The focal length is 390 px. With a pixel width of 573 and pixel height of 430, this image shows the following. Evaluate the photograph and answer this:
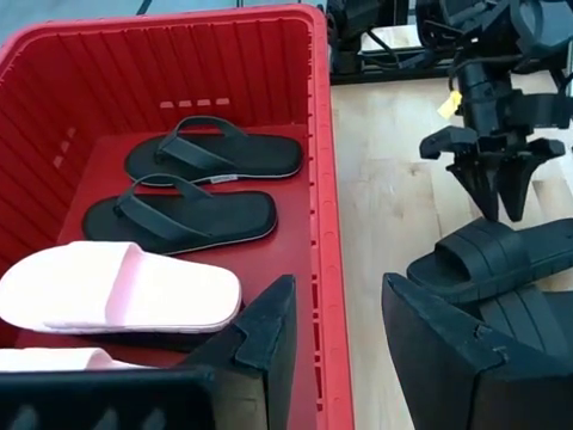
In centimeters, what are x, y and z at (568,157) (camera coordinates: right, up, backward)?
(42.7, 8.8, -56.1)

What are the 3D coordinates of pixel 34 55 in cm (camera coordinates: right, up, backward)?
(-36.8, 23.3, -57.8)

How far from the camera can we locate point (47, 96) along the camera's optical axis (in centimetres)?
60.6

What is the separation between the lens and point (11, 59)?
1.802ft

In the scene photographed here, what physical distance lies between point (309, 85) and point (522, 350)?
1.317ft

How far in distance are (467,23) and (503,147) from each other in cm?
14.5

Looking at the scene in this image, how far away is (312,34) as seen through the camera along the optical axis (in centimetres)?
50.0

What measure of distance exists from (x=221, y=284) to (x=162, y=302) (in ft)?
0.22

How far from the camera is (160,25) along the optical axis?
1.811 feet

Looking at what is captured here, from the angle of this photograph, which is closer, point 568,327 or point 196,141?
point 568,327

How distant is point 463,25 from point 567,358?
37.9 cm

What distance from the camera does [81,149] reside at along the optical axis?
0.68 meters

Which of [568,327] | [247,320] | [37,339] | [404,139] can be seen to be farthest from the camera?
[404,139]

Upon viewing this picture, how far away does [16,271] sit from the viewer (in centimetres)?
44.7

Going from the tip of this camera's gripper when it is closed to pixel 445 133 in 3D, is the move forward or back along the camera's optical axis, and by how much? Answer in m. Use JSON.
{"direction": "forward", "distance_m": 0.290}

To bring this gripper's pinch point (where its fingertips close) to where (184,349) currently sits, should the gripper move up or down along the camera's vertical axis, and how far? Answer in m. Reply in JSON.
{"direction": "down", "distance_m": 0.141}

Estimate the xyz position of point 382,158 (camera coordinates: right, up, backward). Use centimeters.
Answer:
(15.7, 9.2, -62.5)

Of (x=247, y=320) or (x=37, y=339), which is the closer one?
(x=247, y=320)

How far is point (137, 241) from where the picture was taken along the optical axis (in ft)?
1.87

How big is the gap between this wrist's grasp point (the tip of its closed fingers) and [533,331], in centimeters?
37.3

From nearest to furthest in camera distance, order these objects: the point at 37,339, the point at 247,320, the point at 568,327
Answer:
1. the point at 247,320
2. the point at 568,327
3. the point at 37,339

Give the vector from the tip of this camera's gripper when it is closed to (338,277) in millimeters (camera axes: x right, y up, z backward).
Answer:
(26, -29, -192)

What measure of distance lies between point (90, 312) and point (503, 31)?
521 mm

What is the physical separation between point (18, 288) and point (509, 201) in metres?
0.57

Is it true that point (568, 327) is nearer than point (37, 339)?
Yes

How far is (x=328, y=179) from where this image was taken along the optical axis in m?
0.35

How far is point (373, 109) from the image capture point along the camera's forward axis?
69.3 cm
